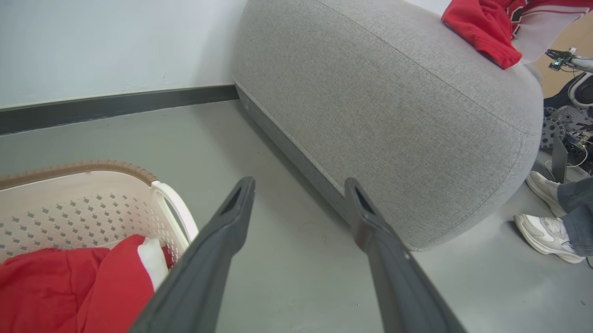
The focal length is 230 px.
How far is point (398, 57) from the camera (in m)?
0.279
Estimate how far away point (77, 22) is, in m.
0.322
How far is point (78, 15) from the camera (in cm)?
31.7
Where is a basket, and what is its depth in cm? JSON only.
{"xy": [79, 205], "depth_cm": 24.0}
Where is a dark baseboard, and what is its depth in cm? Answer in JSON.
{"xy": [62, 112], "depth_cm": 38.9}
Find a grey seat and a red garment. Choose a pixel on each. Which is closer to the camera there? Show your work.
Grey seat: at (387, 109), depth: about 28.7 cm
Red garment: at (77, 290), depth: about 23.4 cm
Comparison: 23.4 < 28.7
Closer to the camera: red garment
